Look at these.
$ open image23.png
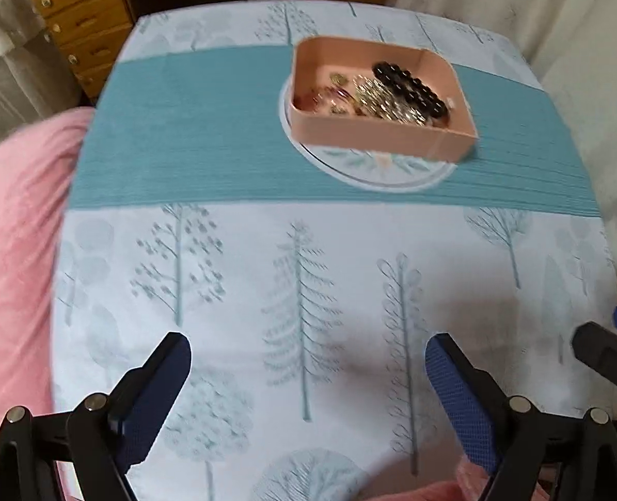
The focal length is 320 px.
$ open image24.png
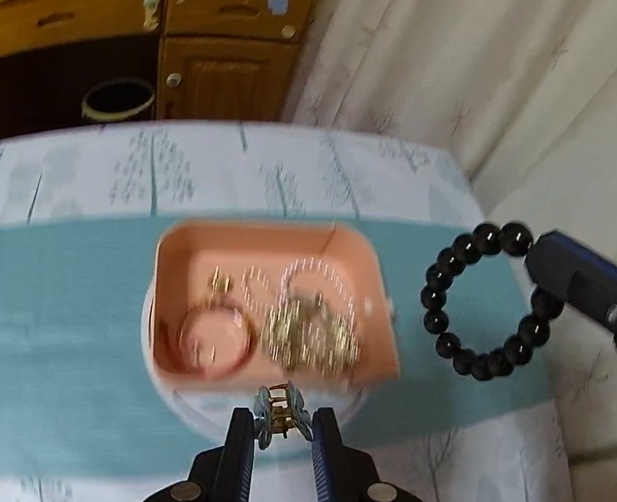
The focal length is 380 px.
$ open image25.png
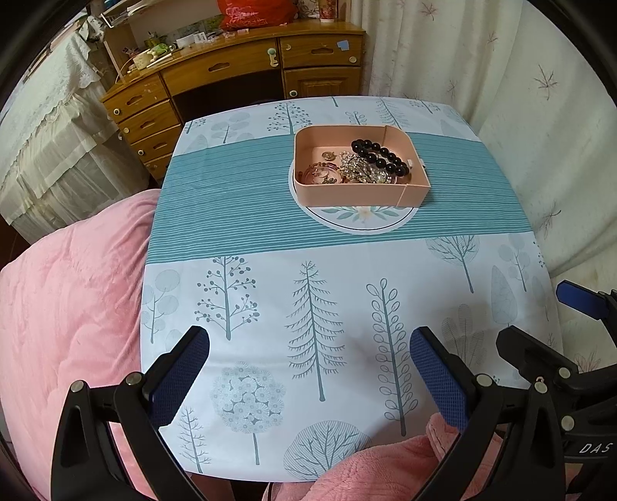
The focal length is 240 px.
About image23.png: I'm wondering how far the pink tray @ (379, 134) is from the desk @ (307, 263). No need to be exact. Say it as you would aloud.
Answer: one hundred thirty-three millimetres
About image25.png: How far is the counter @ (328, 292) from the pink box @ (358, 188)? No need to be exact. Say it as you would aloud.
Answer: one hundred thirty-one millimetres
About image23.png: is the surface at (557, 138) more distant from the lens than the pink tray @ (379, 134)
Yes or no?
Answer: yes
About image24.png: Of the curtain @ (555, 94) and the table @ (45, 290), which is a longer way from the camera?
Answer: the curtain
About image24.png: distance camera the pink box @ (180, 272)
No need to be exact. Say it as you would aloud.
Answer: three hundred millimetres
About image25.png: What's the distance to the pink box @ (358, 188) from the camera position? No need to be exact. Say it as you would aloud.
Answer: two hundred seventy-seven millimetres
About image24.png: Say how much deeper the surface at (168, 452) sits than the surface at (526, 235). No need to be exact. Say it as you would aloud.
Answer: ninety-three millimetres
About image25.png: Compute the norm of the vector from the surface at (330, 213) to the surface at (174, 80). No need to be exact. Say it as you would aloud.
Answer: nine hundred fifty-eight millimetres
